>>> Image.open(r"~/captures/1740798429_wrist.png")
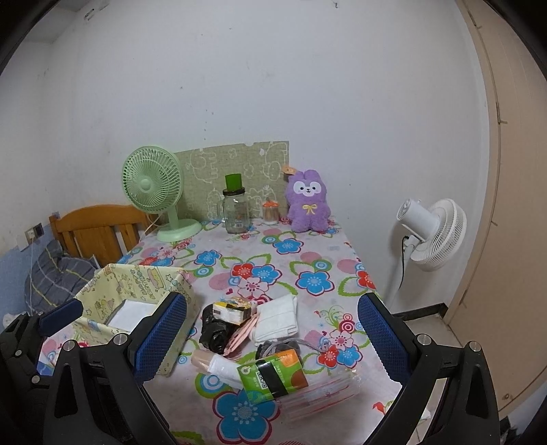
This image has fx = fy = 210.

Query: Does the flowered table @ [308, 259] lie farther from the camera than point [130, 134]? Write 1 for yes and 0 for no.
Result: 0
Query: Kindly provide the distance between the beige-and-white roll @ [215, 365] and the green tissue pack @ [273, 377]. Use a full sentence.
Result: The estimated distance from the green tissue pack @ [273, 377] to the beige-and-white roll @ [215, 365] is 3.5 inches.
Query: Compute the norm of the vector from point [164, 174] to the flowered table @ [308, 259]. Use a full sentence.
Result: The direct distance between point [164, 174] and the flowered table @ [308, 259] works out to 18.0 inches.
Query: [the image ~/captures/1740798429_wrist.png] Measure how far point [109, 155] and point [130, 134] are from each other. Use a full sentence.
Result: Measured in 3D, the distance from point [109, 155] to point [130, 134] is 6.2 inches.
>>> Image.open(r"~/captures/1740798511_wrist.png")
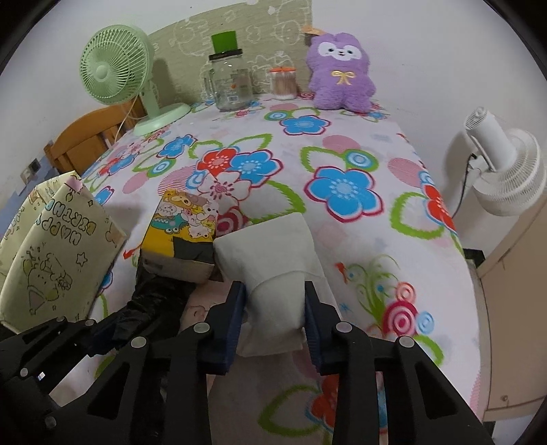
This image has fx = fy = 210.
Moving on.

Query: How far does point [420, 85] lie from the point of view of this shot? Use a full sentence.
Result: The z-distance from the camera to point [420, 85] is 13.4 inches.
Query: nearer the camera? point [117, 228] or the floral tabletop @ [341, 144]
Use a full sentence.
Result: Between point [117, 228] and the floral tabletop @ [341, 144], the one that comes first in depth is point [117, 228].
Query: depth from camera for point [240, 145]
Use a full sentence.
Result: The scene depth at point [240, 145] is 11.0 inches.
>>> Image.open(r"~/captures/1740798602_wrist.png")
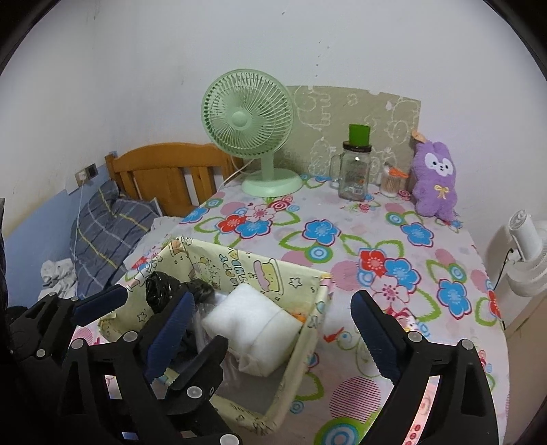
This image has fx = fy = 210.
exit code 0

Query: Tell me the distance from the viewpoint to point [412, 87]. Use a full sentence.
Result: In this image, the depth of point [412, 87] is roughly 14.4 inches.
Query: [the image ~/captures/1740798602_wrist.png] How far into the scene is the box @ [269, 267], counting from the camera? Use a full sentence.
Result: The box @ [269, 267] sits 8.4 inches from the camera.
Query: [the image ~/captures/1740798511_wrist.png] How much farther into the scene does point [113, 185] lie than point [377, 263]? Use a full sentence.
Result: Point [113, 185] is more remote from the camera than point [377, 263] by 5.1 inches.
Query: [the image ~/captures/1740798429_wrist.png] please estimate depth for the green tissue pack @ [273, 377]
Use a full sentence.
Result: The z-distance from the camera to the green tissue pack @ [273, 377] is 8.0 inches.
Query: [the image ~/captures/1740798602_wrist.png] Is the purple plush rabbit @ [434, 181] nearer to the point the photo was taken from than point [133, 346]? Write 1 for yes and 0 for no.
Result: 0
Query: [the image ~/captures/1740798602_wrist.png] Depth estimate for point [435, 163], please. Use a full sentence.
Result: Point [435, 163] has a depth from the camera of 15.5 inches.
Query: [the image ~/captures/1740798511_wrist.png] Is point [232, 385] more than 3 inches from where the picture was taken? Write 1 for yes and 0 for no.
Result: 1
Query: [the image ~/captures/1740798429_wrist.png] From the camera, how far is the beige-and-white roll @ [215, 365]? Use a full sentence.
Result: The beige-and-white roll @ [215, 365] lies at roughly 9.5 inches from the camera.
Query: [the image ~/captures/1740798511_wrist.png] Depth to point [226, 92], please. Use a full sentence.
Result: By my estimate, point [226, 92] is 14.0 inches from the camera.
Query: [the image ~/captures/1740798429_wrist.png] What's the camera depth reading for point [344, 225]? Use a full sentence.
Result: Seen from the camera, point [344, 225] lies at a depth of 31.7 inches.
